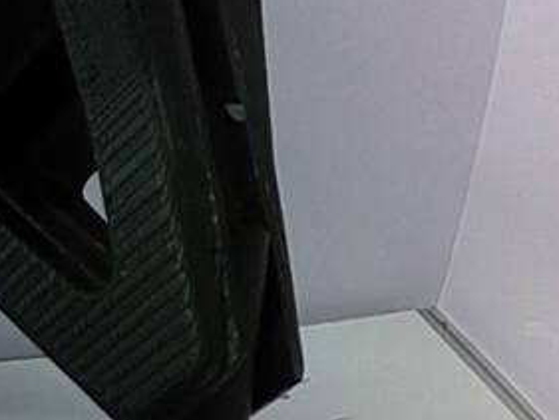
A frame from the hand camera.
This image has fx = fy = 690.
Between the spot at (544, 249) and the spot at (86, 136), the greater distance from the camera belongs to the spot at (544, 249).
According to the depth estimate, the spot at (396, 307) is 0.85 m from the camera.
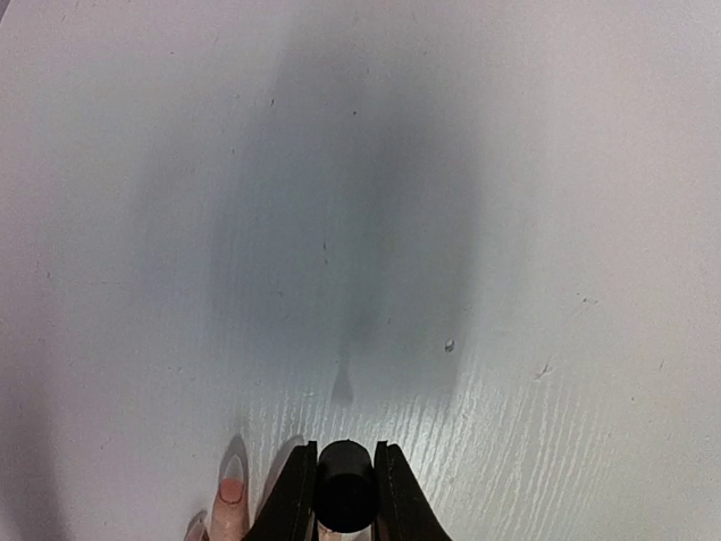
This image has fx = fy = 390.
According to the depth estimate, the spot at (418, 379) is 0.15 m from the camera.
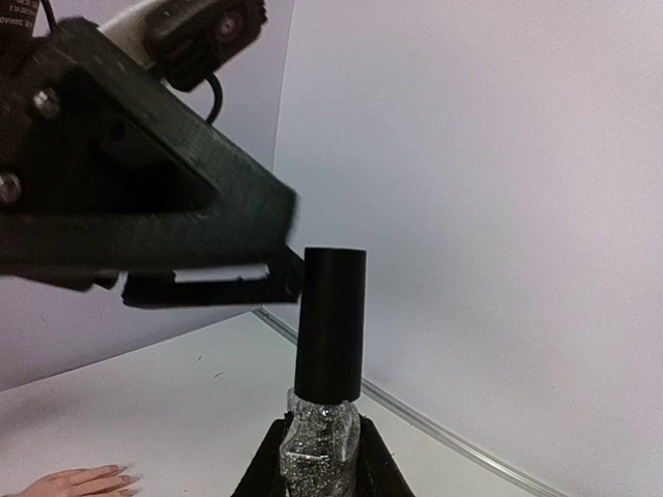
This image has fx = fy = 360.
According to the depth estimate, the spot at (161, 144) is 0.07 m from the camera.
